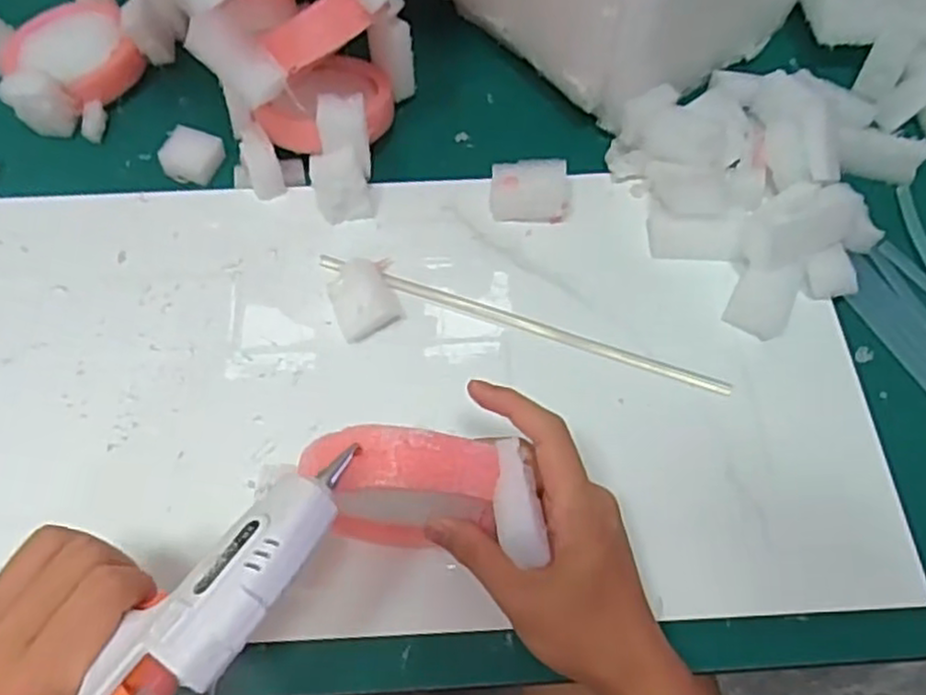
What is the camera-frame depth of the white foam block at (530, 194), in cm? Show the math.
Edge pixels: (490, 190), (571, 190)
Actual span across the line of sight ≈ 5.5 cm
Span in the image = 571 − 490 = 81 px
Focal length ≈ 740 px
Distance = focal length × actual span / span in the image = 740 × 5.5 / 81 = 50.2 cm
